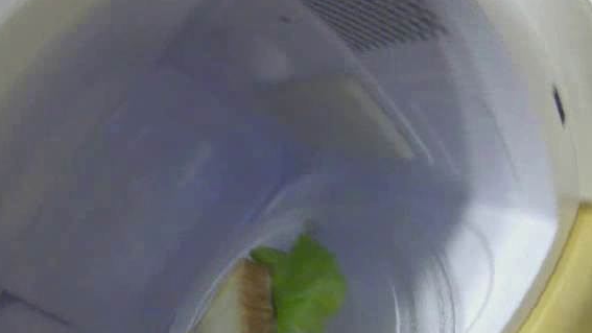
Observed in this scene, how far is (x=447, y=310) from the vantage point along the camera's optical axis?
13.1 cm

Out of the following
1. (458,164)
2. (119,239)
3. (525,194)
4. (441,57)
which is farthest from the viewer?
(119,239)

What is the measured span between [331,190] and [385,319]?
0.400 ft

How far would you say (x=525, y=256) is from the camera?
0.416 feet

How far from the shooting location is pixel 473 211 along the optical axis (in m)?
0.164

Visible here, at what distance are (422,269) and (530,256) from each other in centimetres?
5.9

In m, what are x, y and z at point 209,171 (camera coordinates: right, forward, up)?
(-0.076, 0.288, -0.004)

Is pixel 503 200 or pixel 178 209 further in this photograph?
pixel 178 209

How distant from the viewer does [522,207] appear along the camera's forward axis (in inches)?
5.46

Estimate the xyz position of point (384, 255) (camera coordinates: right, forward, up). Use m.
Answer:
(0.052, 0.179, -0.054)

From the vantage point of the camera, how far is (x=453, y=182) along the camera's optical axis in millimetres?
172

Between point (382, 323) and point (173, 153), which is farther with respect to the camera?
point (173, 153)

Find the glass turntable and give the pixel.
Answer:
[442,307]

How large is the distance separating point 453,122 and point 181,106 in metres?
0.220

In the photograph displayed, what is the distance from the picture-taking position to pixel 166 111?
271 millimetres

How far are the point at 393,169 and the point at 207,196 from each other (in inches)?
6.42

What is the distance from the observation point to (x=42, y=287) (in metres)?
0.205

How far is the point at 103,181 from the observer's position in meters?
0.248
